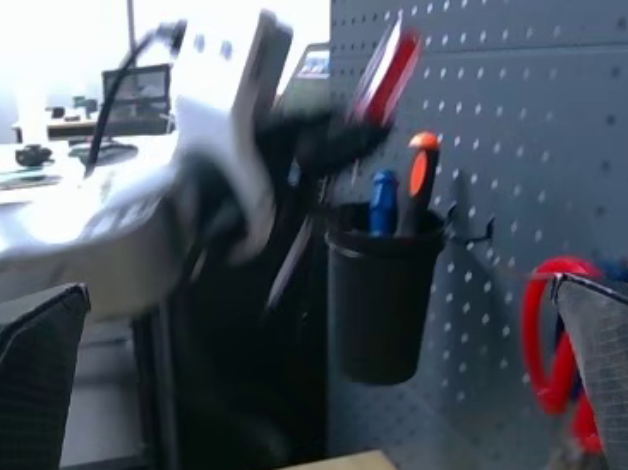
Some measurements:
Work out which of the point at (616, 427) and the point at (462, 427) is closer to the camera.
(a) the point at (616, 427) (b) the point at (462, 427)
a
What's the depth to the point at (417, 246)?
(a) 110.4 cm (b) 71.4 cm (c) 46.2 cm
c
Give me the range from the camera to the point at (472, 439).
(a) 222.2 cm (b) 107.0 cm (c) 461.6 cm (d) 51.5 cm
d
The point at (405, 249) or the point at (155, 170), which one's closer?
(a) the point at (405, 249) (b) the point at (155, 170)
b
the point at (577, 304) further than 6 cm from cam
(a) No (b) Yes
b
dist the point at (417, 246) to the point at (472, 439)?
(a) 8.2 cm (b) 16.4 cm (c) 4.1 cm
b
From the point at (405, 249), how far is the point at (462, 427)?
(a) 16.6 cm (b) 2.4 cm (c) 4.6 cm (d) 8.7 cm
a
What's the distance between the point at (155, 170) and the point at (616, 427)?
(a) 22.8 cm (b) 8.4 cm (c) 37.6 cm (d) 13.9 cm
a
